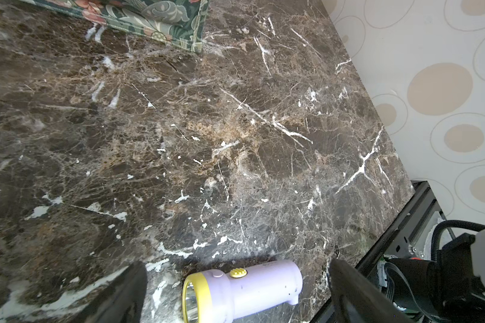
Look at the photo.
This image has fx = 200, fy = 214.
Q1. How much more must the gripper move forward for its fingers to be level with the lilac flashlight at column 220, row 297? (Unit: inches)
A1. About 1.4 in

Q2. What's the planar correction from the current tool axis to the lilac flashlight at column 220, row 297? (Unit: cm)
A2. Left: 1.3 cm, down: 8.0 cm

